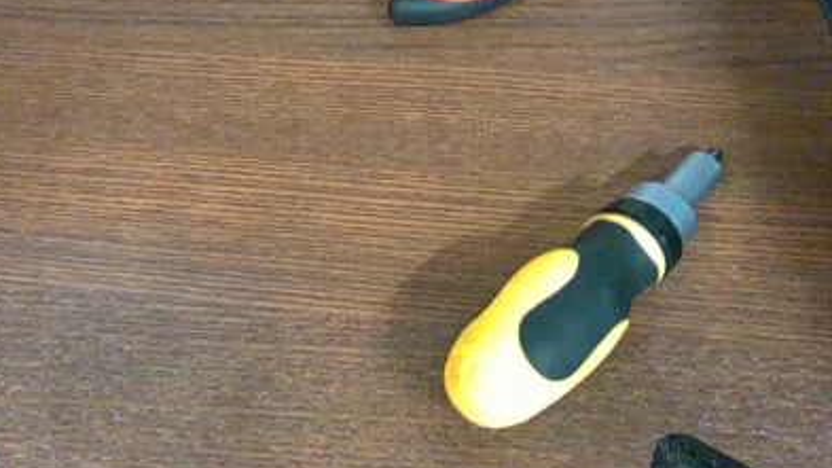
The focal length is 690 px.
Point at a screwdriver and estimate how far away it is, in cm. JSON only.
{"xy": [549, 327], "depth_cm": 16.3}
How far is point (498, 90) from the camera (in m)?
0.235
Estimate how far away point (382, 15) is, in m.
0.253
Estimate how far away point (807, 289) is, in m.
0.198
